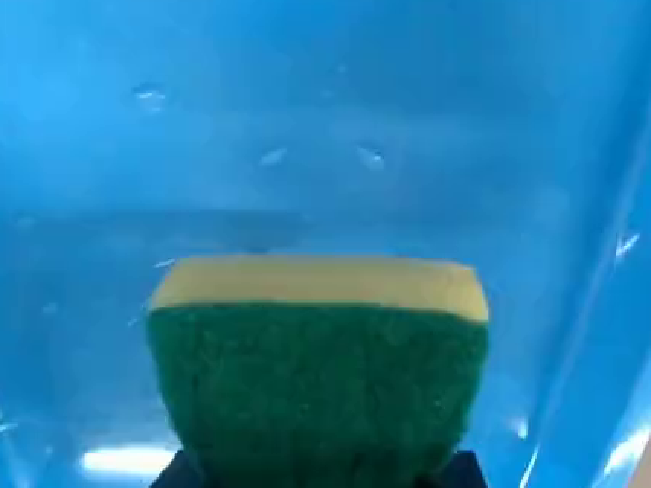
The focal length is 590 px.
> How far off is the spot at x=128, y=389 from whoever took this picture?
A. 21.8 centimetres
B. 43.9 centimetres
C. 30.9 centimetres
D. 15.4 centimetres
A
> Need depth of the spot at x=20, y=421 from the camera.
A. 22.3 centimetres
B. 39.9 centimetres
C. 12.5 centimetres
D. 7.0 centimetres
A
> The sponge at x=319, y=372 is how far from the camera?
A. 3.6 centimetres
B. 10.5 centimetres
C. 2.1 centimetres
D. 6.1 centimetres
B
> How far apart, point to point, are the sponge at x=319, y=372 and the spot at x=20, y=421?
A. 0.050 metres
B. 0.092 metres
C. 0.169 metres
C
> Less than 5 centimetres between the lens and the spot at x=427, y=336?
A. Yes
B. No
B
